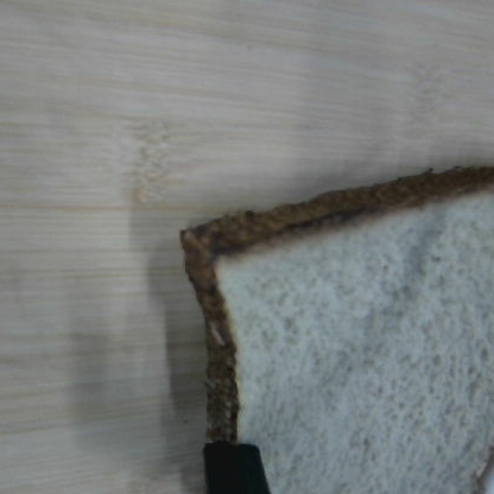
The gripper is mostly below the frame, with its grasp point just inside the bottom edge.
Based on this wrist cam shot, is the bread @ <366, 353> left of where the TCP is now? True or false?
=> false
